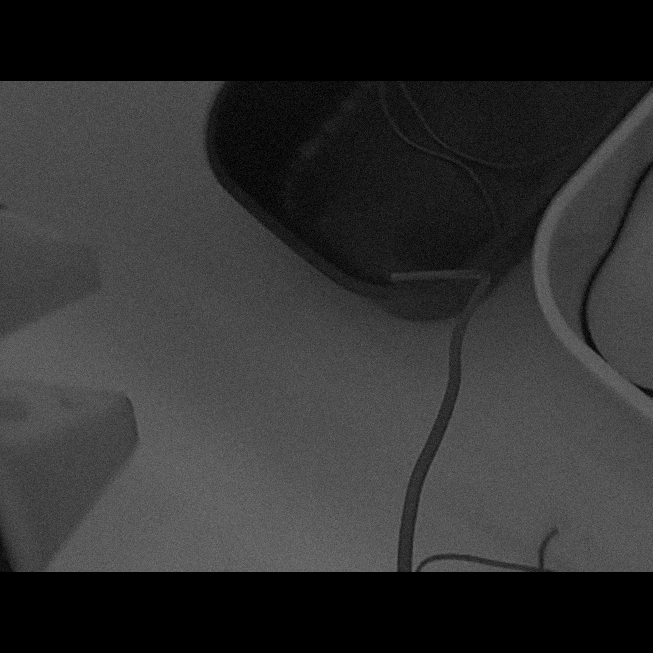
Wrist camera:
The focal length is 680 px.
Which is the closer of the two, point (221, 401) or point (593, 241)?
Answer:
Point (593, 241) is nearer.
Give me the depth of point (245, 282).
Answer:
Point (245, 282) sits about 372 millimeters away.
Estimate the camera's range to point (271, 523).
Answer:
Looks like 322 millimeters.
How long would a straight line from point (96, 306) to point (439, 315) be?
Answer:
It's about 204 millimeters.
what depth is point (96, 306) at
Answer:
About 401 millimeters.
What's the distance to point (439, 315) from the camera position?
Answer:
About 310 millimeters.
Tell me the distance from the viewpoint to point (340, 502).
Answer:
The depth is 314 millimeters.
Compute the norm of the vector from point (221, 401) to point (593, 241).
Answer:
Around 198 millimeters.
